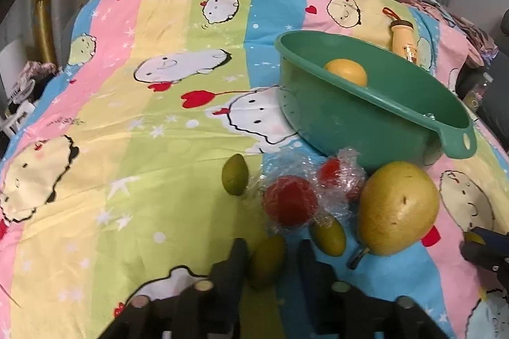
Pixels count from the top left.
Q1. The big yellow-green pear at x=397, y=208 stays where it is. Does the small green fruit at x=266, y=260 need to be moved left or right to reach it?
A1. right

Q2. is the small green fruit at x=266, y=260 less than 1.8in across
Write 1 for yes and 0 for no.
A2. 1

Q3. Down or up in the picture: which way must the big yellow-green pear at x=397, y=208 go to end up at the small green fruit at x=266, y=260?
A3. down

